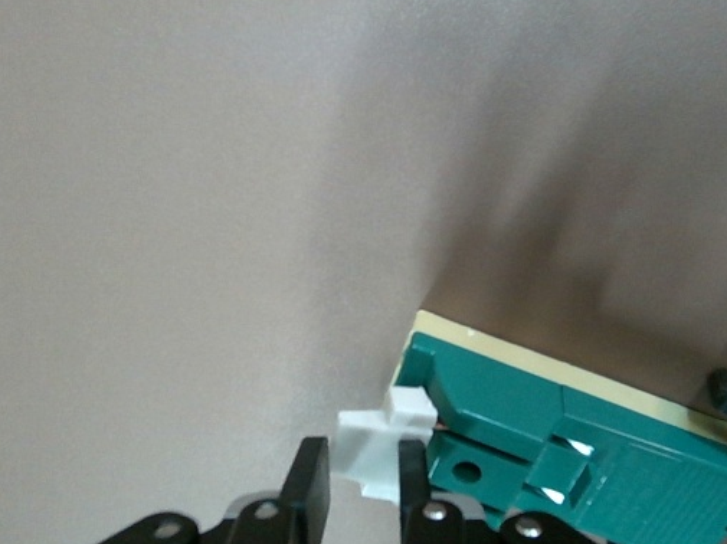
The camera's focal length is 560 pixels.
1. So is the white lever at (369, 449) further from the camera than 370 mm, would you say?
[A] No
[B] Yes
[A] No
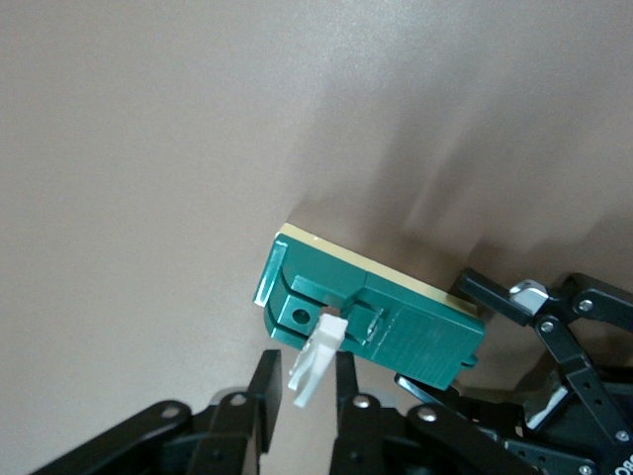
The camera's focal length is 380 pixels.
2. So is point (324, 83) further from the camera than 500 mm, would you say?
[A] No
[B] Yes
[A] No
